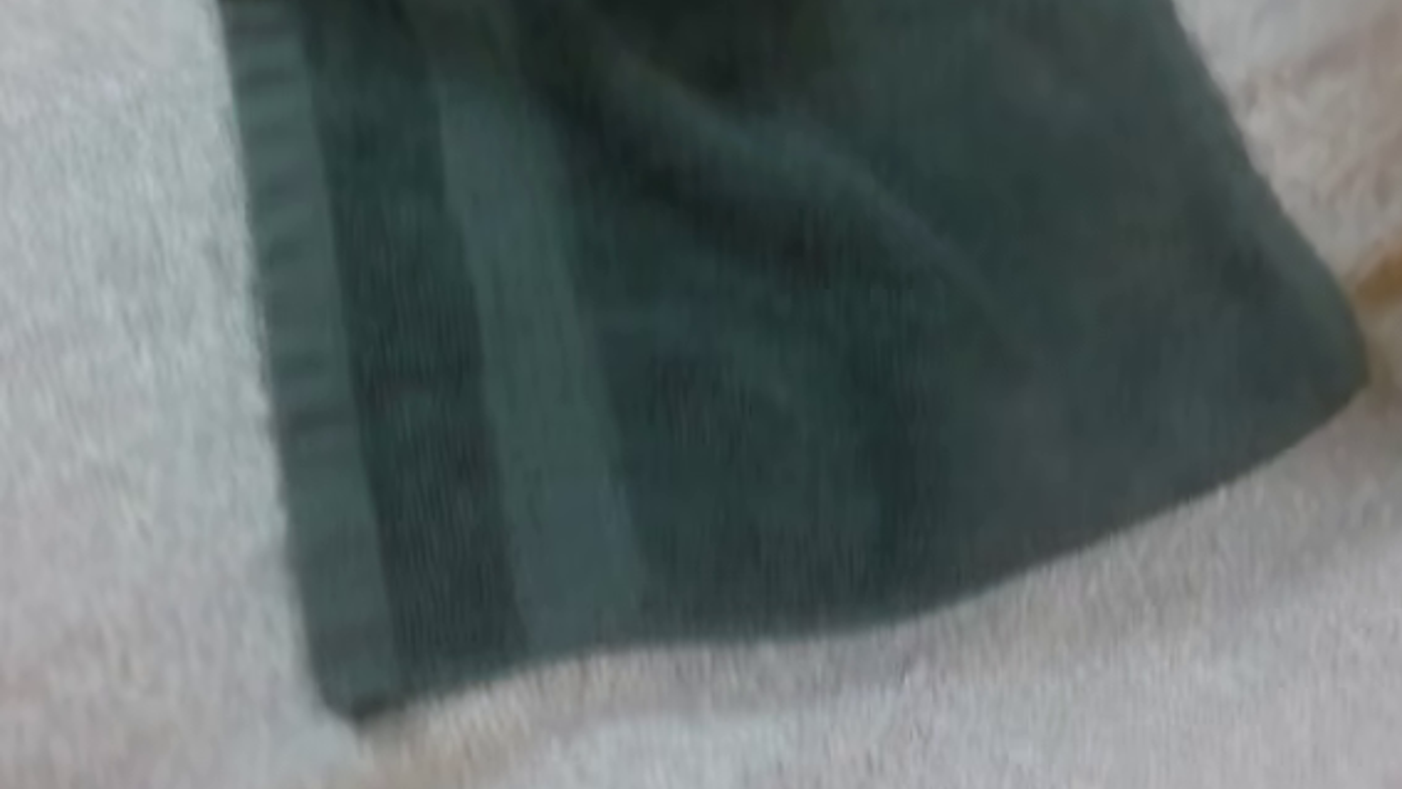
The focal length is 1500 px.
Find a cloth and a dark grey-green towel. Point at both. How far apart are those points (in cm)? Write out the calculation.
Cloth: at (1321, 646), depth ≈ 40.5 cm
Dark grey-green towel: at (772, 238), depth ≈ 37.5 cm
Gap across the image ≈ 18.0 cm
Depth gap = 40.5 - 37.5 = 3.0 cm
Straight-line distance = √(gap across the image² + depth gap²) = √(18.0² + 3.0²) = 18.2 cm
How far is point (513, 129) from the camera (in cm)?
36.5
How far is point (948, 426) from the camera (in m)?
0.381
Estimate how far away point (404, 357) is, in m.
0.344
